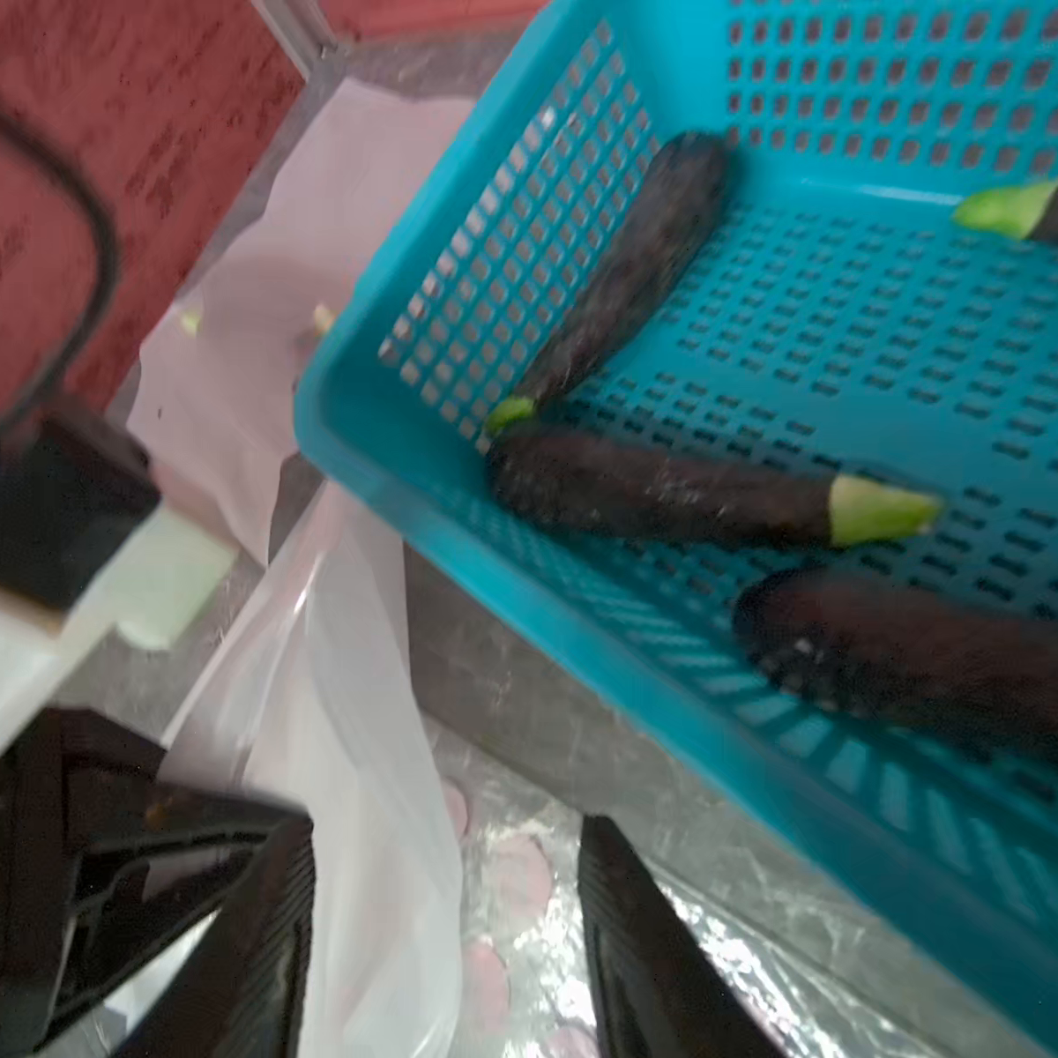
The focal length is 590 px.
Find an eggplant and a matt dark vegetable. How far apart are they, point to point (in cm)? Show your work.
Eggplant: pixel (676, 211), depth ≈ 25.6 cm
Matt dark vegetable: pixel (864, 644), depth ≈ 17.8 cm
Gap in the image plane ≈ 16.1 cm
Depth gap = 25.6 - 17.8 = 7.8 cm
Straight-line distance = √(gap in the image plane² + depth gap²) = √(16.1² + 7.8²) = 17.9 cm
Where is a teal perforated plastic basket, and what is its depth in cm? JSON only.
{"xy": [858, 336], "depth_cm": 23.8}
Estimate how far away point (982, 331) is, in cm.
21.7
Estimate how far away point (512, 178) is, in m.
0.25
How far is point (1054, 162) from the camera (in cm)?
20.5
